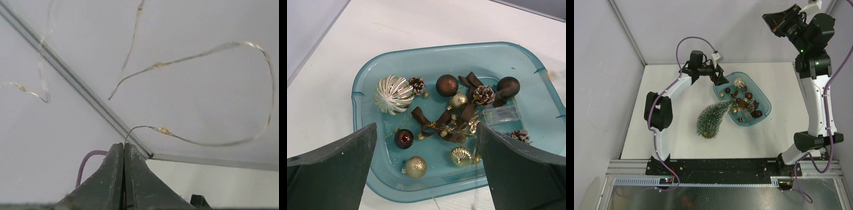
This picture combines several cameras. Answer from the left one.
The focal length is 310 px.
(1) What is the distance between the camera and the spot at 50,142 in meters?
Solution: Somewhere near 0.927 metres.
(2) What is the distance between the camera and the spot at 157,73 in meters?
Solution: Somewhere near 0.747 metres.
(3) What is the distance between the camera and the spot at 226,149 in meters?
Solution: Somewhere near 0.861 metres.
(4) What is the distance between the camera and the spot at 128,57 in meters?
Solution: Somewhere near 0.755 metres.
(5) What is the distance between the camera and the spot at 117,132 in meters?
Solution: Somewhere near 1.090 metres.
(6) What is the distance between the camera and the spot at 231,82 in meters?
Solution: Somewhere near 0.643 metres.
